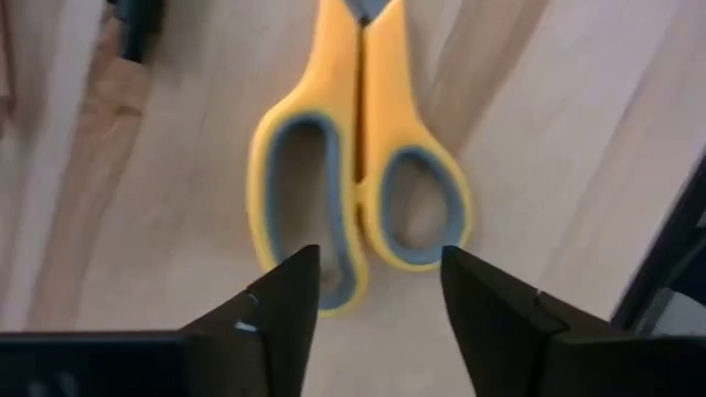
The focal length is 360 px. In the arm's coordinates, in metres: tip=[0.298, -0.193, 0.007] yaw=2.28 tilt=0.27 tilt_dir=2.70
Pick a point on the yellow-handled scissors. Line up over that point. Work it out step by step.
Yellow-handled scissors: at (359, 188)
Where the gripper would land: (375, 248)
Gap right in the picture ≈ -0.005 m
Gap up in the picture ≈ 0.020 m
Picture right, in the arm's axes = (cos(yaw), sin(yaw)) = (cos(2.28), sin(2.28)) = (-0.651, 0.759)
Picture up, in the arm's axes = (-sin(yaw), cos(yaw)) = (-0.759, -0.651)
Move = gap right × picture right + gap up × picture up = -0.005 × (-0.651, 0.759) + 0.020 × (-0.759, -0.651) = (-0.012, -0.017) m
New position = tip + move = (0.298, -0.193) + (-0.012, -0.017) = (0.286, -0.210) m
Distance to move = √((-0.012)² + (-0.017)²) = 0.021 m
Already lined up (within 0.02 m)? 0.021 ≥ 0.02, so no
